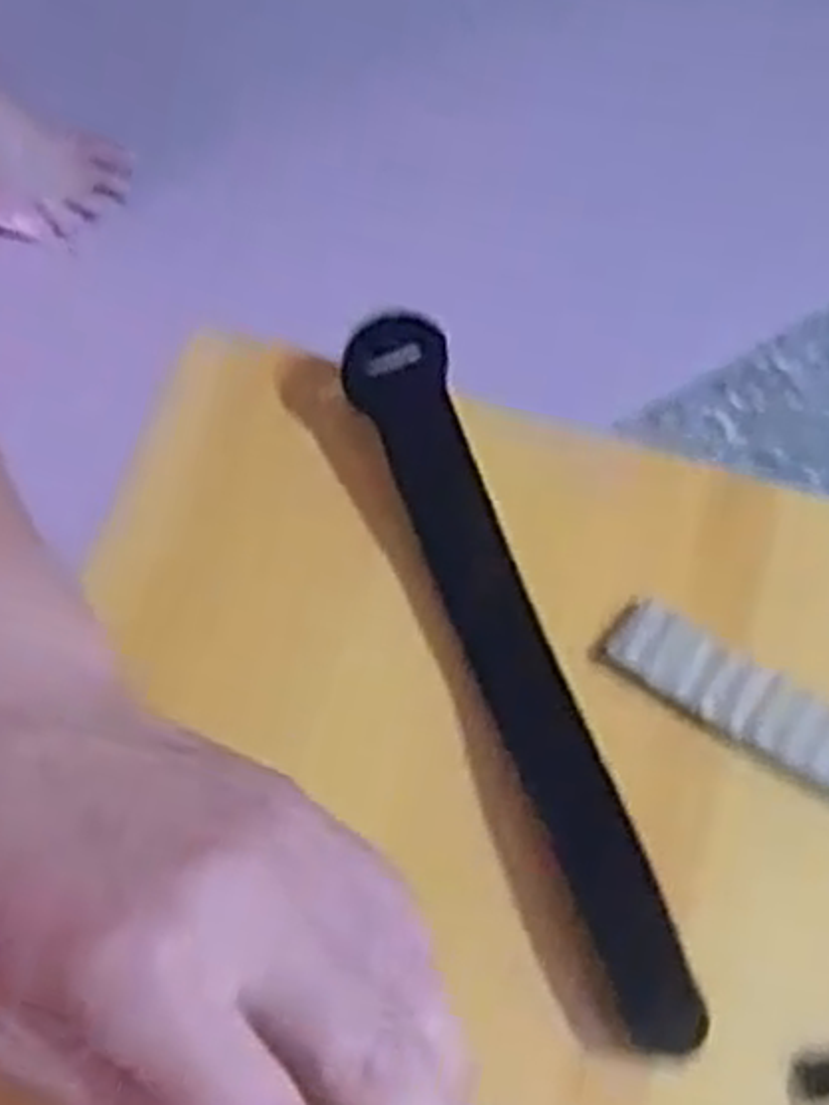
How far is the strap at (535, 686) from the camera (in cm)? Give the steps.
Edge pixels: (377, 317), (665, 1055)
Actual size ≈ 19.8 cm
Size in the image = sqrt((665 - 377)^2 + (1055 - 317)^2) = 792 px
Focal length ≈ 1410 px
Depth = focal length * actual size / size in the image = 1410 * 19.8 / 792 = 35.2 cm
